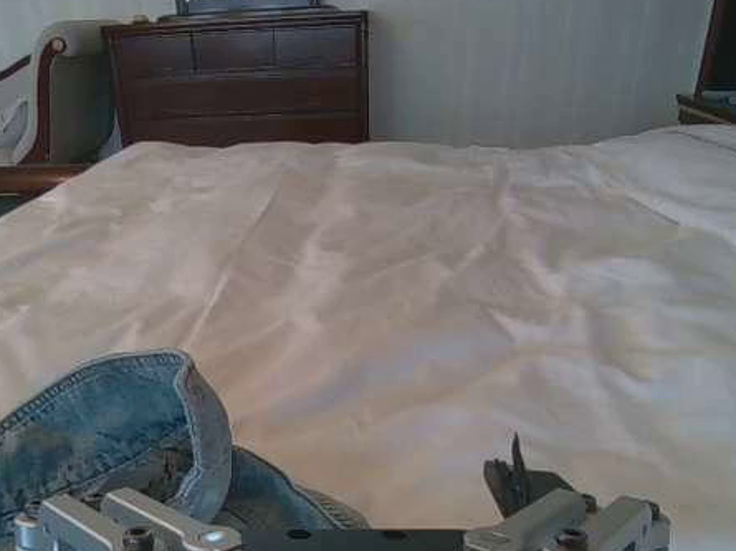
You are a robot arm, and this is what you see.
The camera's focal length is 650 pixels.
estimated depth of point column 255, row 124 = 2.937 meters.
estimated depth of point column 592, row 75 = 3.352 meters.
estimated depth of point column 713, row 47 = 3.194 meters.
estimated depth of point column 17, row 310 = 0.677 meters.
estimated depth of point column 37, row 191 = 1.536 meters.
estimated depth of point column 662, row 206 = 1.025 meters.
